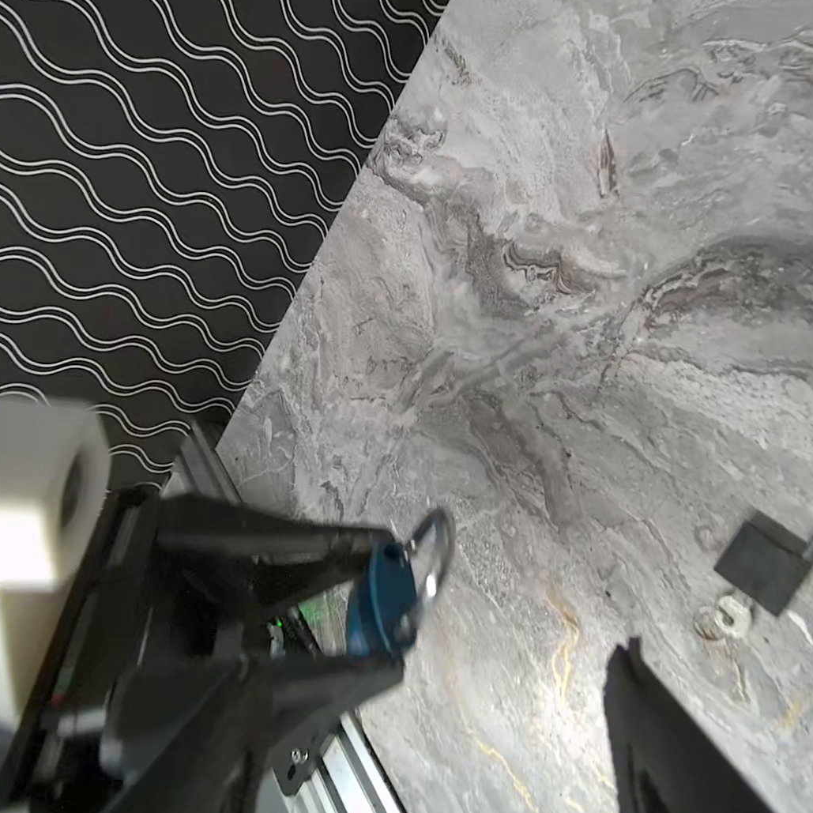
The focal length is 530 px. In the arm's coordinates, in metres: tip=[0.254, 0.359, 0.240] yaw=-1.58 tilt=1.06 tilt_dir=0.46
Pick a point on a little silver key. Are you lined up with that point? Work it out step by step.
Little silver key: at (725, 620)
Where the gripper would land if lowered straight down: (723, 649)
Offset right in the image ≈ 0.005 m
Offset up in the image ≈ 0.012 m
Image right, in the arm's axes = (cos(yaw), sin(yaw)) = (cos(-1.58), sin(-1.58)) = (-0.009, -1.000)
Image up, in the arm's axes = (-sin(yaw), cos(yaw)) = (1.000, -0.009)
Move = offset right * image right + offset up * image up = 0.005 * (-0.009, -1.000) + 0.012 * (1.000, -0.009) = (0.012, -0.005) m
Target = tip + move = (0.254, 0.359) + (0.012, -0.005) = (0.266, 0.354) m
Length of the move = sqrt(0.012^2 + (-0.005)^2) = 0.013 m
Lined up (within 0.02 m)? 0.013 < 0.02, so yes
